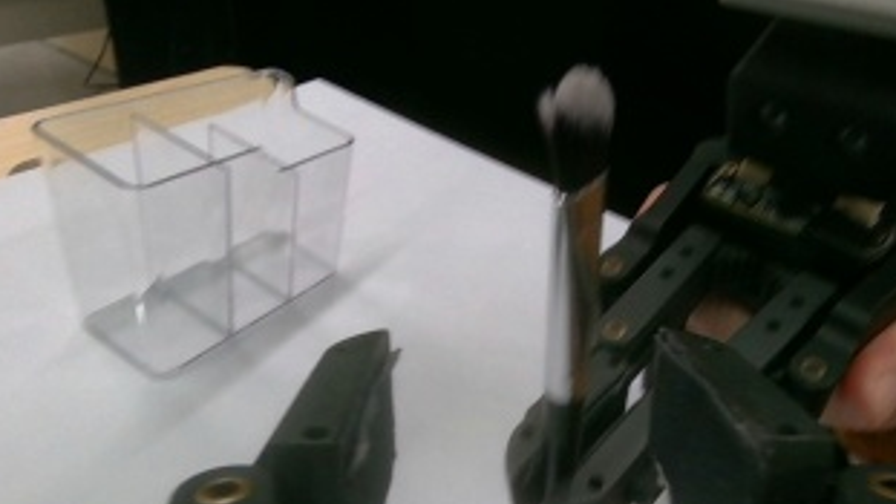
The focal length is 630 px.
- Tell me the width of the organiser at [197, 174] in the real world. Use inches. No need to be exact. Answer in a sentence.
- Measured across, the organiser at [197, 174] comes to 5 in.
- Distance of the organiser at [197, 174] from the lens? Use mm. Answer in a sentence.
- The estimated depth of the organiser at [197, 174] from the camera is 240 mm.
